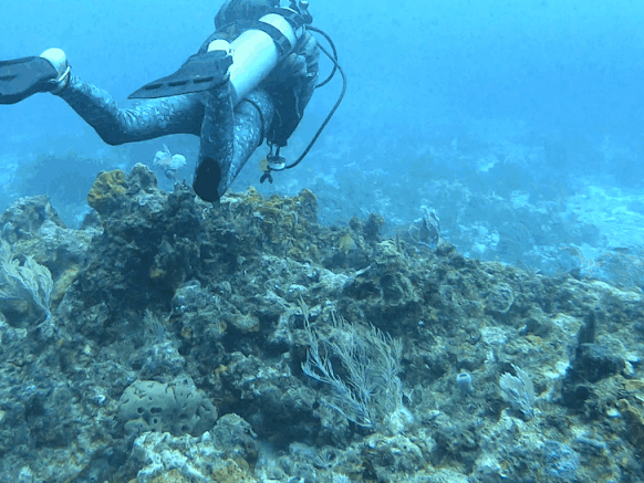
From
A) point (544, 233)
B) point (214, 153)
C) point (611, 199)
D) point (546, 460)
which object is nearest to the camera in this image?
point (546, 460)

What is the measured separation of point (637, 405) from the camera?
3337 mm

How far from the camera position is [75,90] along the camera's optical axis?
326 cm

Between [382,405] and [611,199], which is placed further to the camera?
[611,199]

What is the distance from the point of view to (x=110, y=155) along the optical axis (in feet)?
72.9

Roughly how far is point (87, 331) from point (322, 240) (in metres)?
3.83

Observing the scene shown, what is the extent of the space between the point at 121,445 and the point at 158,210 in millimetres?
2191

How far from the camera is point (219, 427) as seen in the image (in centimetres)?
359

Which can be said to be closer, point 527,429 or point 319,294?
point 527,429

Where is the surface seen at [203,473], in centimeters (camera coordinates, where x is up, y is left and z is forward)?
(-157, 85, 317)

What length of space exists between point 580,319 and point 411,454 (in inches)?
115

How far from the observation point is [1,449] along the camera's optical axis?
126 inches

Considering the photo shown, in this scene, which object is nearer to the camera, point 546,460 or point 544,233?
point 546,460

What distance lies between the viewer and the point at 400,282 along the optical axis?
15.0ft

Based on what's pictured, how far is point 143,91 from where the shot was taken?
10.2 feet

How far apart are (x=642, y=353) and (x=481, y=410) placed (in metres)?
1.44

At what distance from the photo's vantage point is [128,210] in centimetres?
490

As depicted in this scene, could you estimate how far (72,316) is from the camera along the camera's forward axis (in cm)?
418

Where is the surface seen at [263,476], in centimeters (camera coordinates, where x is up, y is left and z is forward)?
(-168, 47, 343)

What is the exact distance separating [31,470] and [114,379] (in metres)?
0.89

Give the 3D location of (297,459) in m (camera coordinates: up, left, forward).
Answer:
(-1.64, 0.24, 3.63)

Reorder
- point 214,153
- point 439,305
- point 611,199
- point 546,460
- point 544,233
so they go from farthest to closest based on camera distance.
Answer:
point 611,199 → point 544,233 → point 439,305 → point 214,153 → point 546,460

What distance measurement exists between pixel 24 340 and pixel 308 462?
9.70 feet
